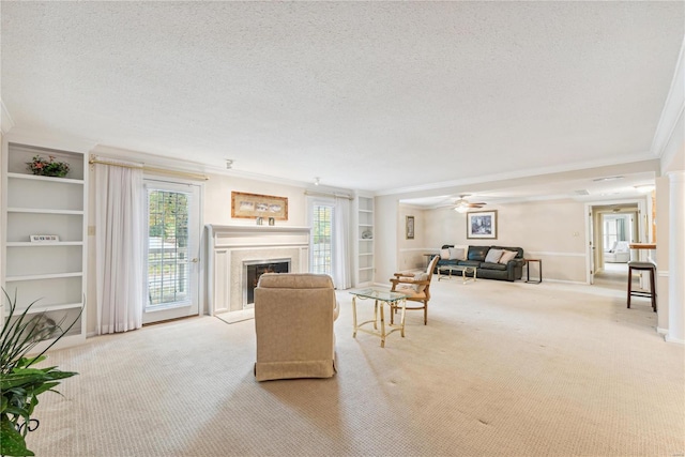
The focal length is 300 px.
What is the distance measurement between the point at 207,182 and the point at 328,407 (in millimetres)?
3958

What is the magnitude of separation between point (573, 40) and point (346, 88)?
55.0 inches

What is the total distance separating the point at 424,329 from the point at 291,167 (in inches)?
123

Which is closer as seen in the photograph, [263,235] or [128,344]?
[128,344]

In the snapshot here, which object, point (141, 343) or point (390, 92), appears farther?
point (141, 343)

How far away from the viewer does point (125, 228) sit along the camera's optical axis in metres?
3.92

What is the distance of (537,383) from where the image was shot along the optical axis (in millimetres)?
2541

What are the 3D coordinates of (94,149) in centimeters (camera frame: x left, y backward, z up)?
(311, -379, 99)

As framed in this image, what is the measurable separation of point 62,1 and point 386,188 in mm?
6106

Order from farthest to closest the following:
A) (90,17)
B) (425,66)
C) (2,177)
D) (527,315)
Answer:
(527,315), (2,177), (425,66), (90,17)

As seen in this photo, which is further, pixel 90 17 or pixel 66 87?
pixel 66 87

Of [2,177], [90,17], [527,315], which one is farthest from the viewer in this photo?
[527,315]

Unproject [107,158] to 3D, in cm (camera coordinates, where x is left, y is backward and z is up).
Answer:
(302, -389, 89)

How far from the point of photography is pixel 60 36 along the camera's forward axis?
5.57 ft

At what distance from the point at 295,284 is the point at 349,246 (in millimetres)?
4533

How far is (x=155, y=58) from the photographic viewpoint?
1.90 meters

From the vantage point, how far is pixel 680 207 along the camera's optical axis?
3406mm

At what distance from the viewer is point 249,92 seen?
7.72 ft

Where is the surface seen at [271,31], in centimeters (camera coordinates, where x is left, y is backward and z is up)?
(39, -166, 108)

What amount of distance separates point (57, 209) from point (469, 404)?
4.71 meters

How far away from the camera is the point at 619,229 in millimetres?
11977

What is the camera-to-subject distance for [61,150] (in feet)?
11.6

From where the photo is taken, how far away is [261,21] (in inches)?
62.3
